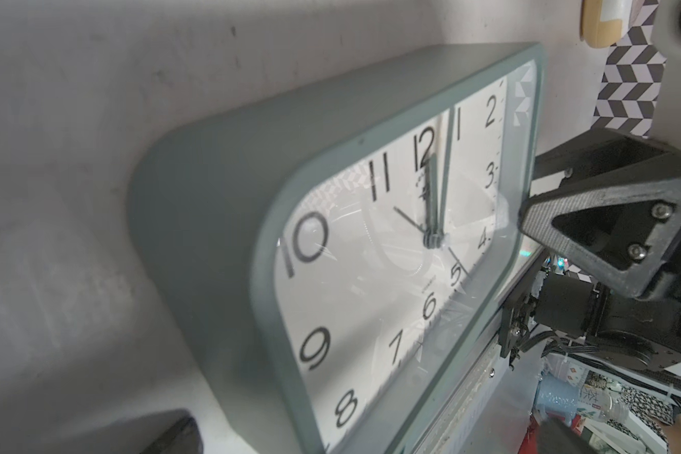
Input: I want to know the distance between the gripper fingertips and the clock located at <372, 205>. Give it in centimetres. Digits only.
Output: 5.5
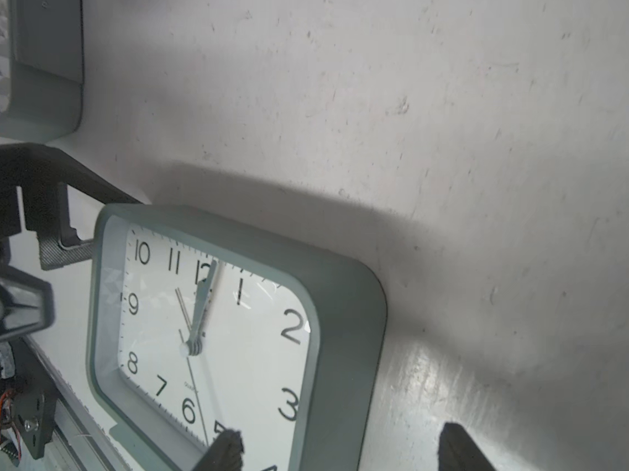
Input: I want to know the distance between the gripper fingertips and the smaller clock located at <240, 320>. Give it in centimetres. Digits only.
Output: 8.2
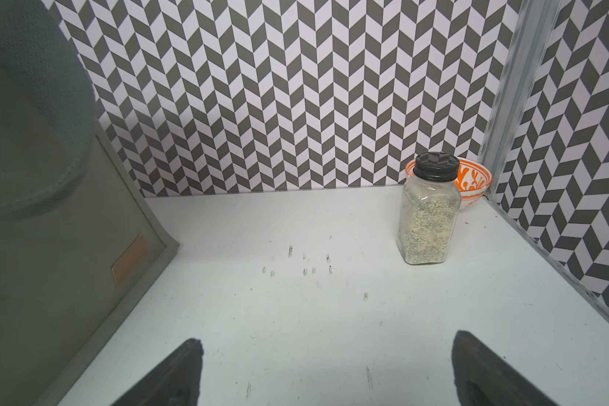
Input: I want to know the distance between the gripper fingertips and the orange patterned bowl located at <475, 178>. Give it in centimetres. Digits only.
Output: 39.5
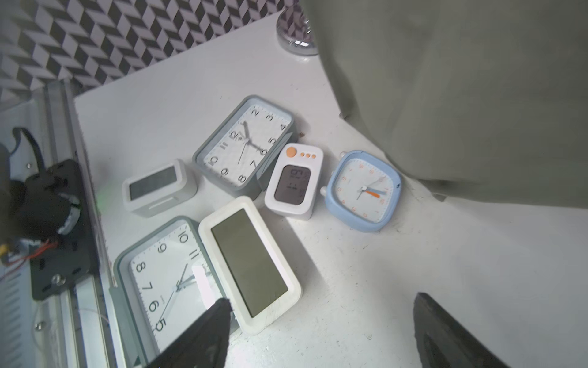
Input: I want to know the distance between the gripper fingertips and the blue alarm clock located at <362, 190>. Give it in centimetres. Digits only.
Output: 21.9
